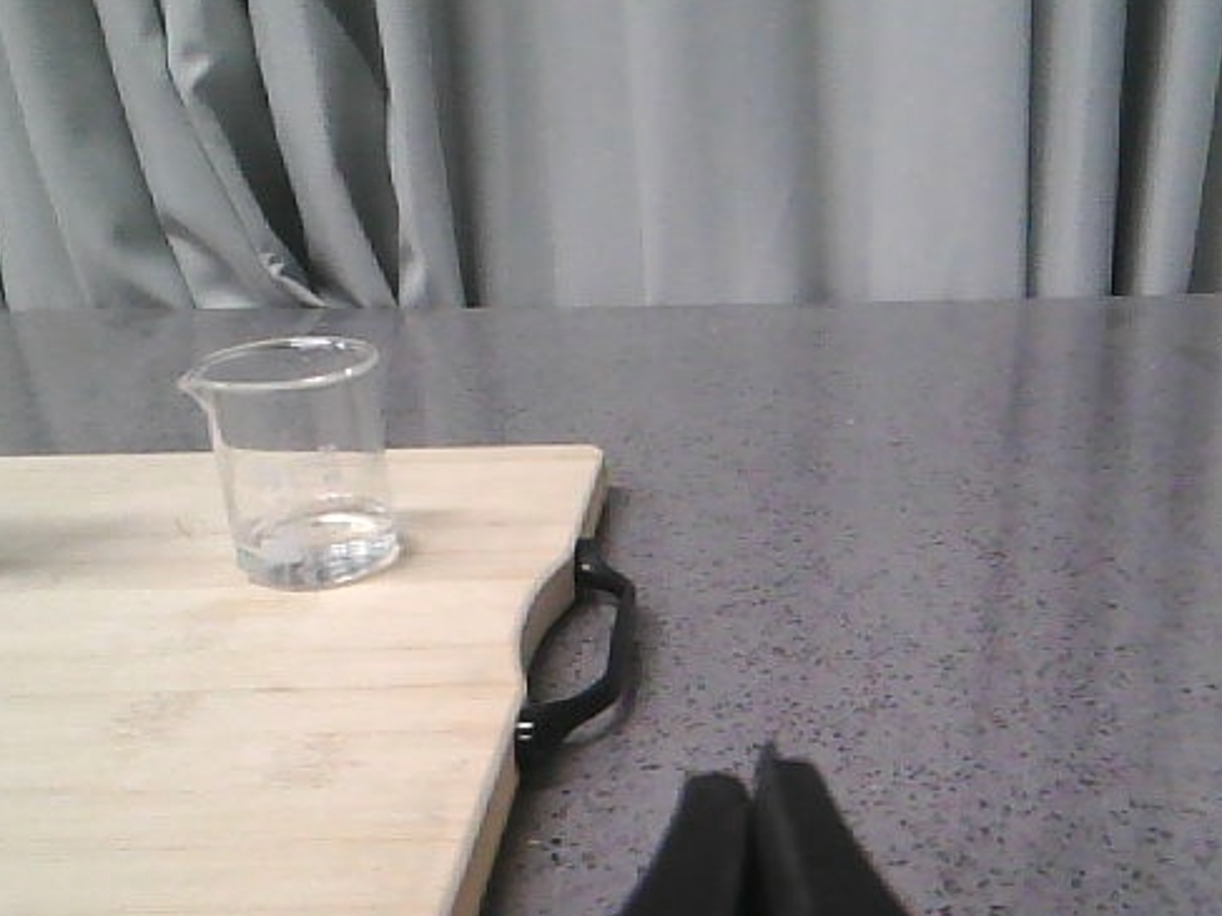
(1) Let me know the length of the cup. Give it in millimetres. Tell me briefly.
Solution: Estimated 74 mm.
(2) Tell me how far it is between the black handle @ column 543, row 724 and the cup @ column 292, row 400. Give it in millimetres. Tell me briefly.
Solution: About 118 mm apart.
